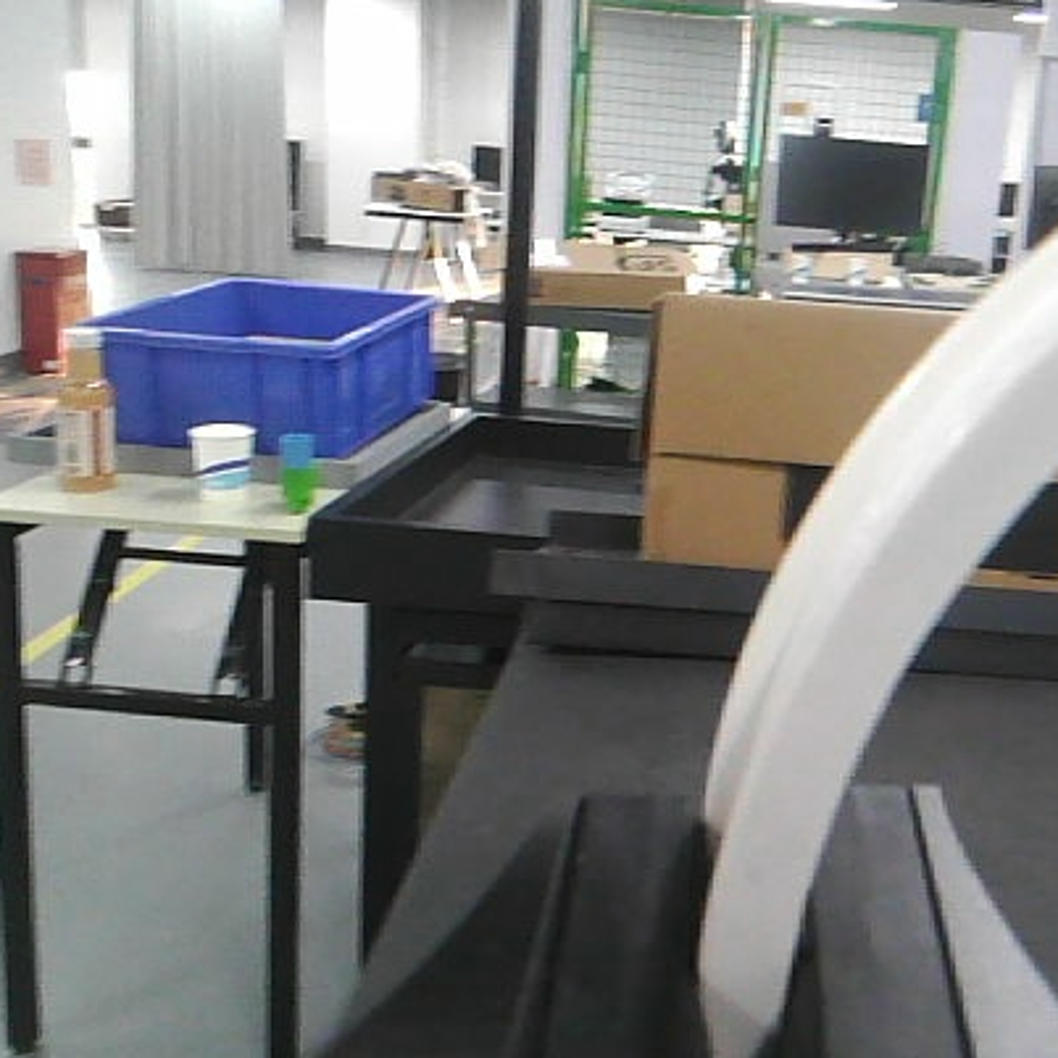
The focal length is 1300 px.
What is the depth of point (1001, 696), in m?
1.045
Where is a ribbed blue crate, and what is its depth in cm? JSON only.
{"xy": [332, 364], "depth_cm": 163.2}
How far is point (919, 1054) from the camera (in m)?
0.076
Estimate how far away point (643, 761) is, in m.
0.887
